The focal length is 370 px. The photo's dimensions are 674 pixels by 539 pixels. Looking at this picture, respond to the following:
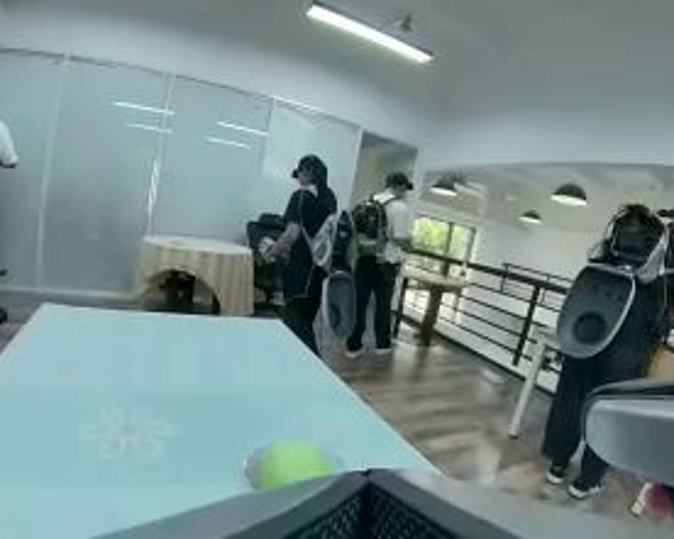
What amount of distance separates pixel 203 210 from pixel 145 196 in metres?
0.600

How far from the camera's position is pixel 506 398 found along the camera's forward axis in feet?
9.003

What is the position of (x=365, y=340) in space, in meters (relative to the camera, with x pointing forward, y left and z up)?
(3.576, -0.275, -0.698)

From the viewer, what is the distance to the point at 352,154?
171.67 inches

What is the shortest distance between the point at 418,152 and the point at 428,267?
1545 millimetres

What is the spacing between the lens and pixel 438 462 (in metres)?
1.778

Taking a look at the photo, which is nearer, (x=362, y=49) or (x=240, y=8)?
(x=240, y=8)

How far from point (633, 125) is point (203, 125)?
3.947 m

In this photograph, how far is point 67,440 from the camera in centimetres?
46.9

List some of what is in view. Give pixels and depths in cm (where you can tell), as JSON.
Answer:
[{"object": "table", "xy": [84, 437], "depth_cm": 48.9}, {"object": "cabbage", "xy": [294, 464]}]

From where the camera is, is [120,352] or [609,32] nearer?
[120,352]

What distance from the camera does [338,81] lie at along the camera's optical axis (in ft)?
13.339

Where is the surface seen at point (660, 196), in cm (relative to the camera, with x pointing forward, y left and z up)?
(284.3, -311.6, 76.6)

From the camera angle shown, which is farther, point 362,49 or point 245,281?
point 362,49

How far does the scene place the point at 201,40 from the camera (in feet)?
11.012

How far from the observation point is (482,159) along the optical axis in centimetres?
389.2

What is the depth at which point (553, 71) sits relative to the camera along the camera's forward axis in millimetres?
3107

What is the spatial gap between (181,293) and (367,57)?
3.391 m
